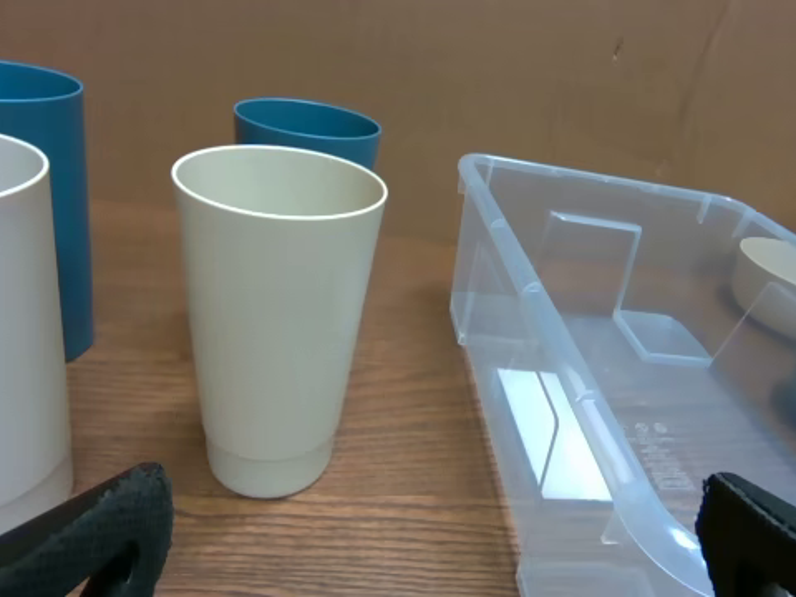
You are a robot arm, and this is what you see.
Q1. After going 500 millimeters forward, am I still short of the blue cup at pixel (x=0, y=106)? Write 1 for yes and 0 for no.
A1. 0

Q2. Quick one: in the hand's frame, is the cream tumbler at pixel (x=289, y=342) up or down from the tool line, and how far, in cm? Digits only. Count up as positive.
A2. -4.5

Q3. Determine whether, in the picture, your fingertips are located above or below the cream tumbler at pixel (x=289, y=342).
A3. below

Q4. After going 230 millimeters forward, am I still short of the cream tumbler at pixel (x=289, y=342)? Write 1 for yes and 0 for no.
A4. 0

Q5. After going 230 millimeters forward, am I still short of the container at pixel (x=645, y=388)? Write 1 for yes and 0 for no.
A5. 1

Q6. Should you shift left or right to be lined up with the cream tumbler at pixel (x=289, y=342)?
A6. left

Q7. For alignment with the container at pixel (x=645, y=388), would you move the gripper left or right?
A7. right

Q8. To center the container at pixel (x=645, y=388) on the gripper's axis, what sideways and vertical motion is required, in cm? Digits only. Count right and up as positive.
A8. (16.9, -18.6)

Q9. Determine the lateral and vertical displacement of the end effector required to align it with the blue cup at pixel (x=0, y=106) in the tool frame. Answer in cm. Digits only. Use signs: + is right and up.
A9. (-20.9, 4.3)

